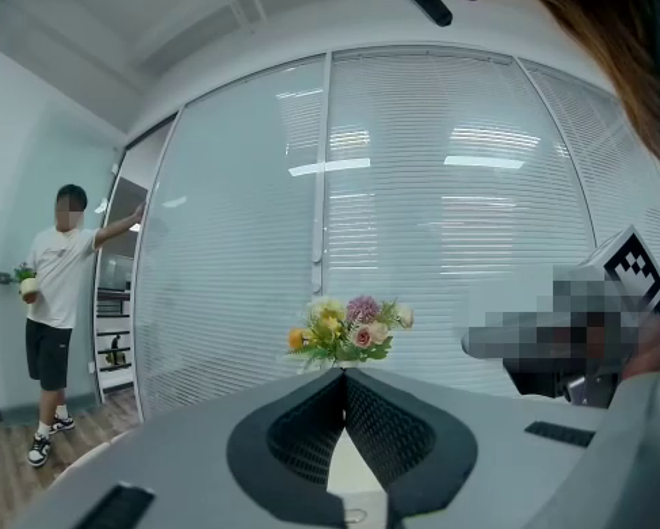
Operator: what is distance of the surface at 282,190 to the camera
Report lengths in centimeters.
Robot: 75.1
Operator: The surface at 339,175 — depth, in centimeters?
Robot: 69.9
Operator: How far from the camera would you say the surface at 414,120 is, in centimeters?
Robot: 67.2
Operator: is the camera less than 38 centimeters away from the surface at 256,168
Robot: No.
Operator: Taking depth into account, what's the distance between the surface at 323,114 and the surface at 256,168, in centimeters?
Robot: 36.5
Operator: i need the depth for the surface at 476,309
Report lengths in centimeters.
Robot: 52.5
